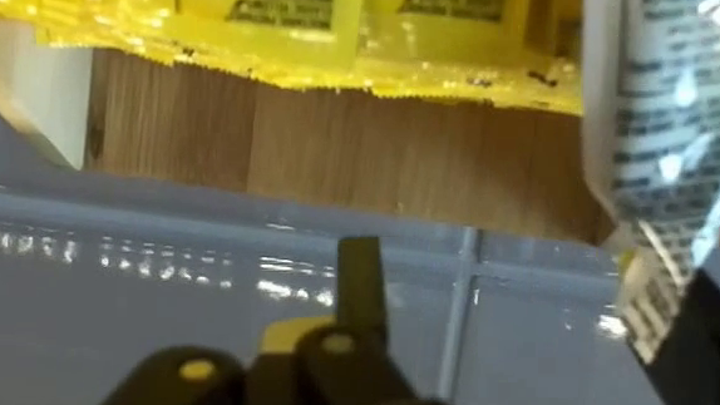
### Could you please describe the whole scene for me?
Shiny yellow packaging runs along the top of the view, above a brown wooden surface, and a glossy white and black packet with printed text is on the right. Below the wood is a grey-blue tiled surface with bright reflections. Blurry black and yellow gripper parts reach up from the bottom edge.

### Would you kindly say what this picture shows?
It shows a close view of yellow packaging and a white and black printed packet near a brown wooden surface and grey-blue tiles, with a black and yellow gripper at the bottom.

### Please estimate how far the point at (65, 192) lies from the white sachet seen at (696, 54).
10.3 inches

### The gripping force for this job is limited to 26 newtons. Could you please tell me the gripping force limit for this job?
The gripping force limit is 26 newtons.

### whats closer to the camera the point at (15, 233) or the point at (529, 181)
The point at (529, 181)

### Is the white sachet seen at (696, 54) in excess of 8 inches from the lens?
No

